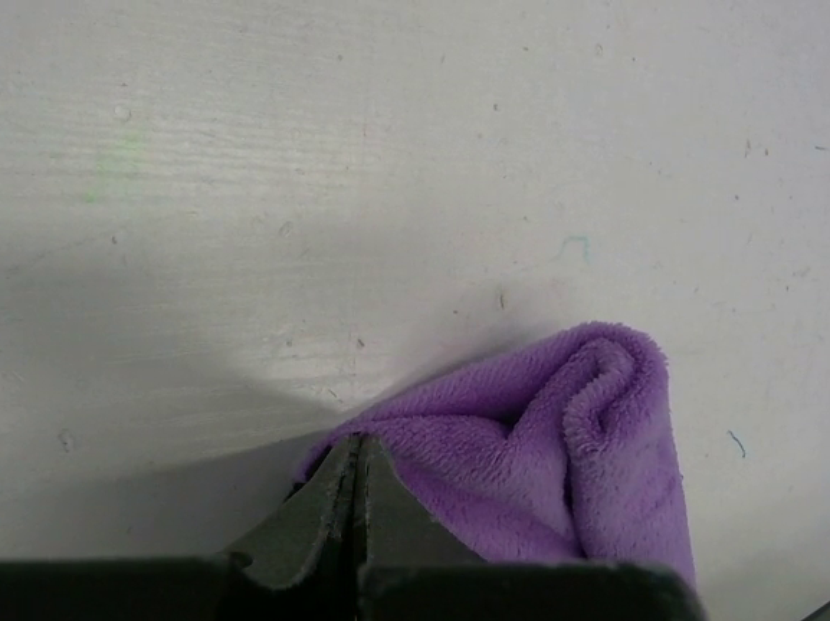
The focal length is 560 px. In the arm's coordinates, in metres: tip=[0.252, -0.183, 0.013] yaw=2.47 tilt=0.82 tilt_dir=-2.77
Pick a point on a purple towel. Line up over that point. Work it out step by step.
Purple towel: at (535, 449)
Where the gripper would land: (350, 434)
Error right in the image ~ 0.040 m
Error up in the image ~ -0.002 m
Image right, in the arm's axes = (cos(yaw), sin(yaw)) = (cos(2.47), sin(2.47)) = (-0.783, 0.622)
Image up, in the arm's axes = (-sin(yaw), cos(yaw)) = (-0.622, -0.783)
Move = error right * image right + error up * image up = 0.040 * (-0.783, 0.622) + (-0.002) * (-0.622, -0.783) = (-0.030, 0.026) m
Target = tip + move = (0.252, -0.183) + (-0.030, 0.026) = (0.222, -0.157) m
Length of the move = sqrt((-0.030)**2 + 0.026**2) = 0.040 m
Already lined up (within 0.02 m)? 0.040 >= 0.02, so no
